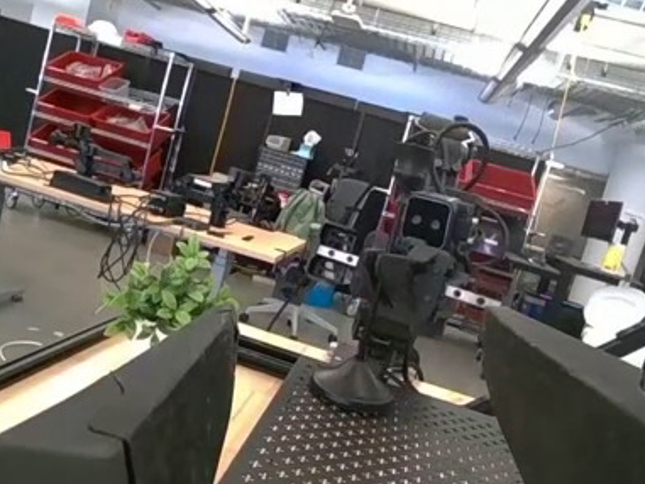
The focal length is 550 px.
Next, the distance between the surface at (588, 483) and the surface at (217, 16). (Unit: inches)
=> roughly 227.8in
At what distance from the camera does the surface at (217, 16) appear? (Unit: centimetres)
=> roughly 530.4cm
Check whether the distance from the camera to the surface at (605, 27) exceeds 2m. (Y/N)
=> Y
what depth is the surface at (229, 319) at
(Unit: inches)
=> roughly 3.8in
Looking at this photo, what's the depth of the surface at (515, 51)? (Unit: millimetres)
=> roughly 4558mm
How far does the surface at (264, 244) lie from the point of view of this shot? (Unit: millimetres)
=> roughly 2388mm
